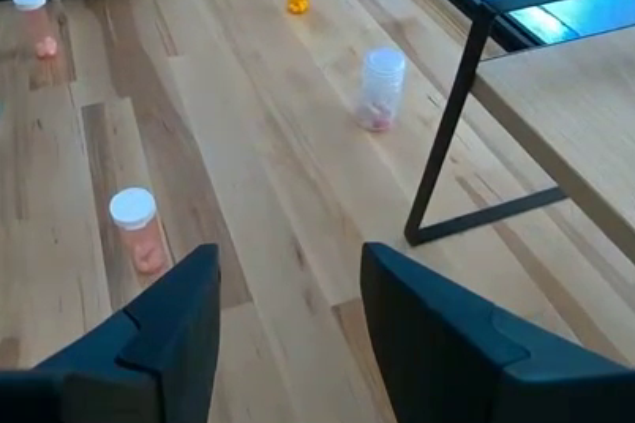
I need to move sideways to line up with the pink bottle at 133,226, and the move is 79mm to the left.
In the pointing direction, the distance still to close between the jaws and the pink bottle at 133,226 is 170mm.
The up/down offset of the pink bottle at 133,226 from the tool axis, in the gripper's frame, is 76mm down.
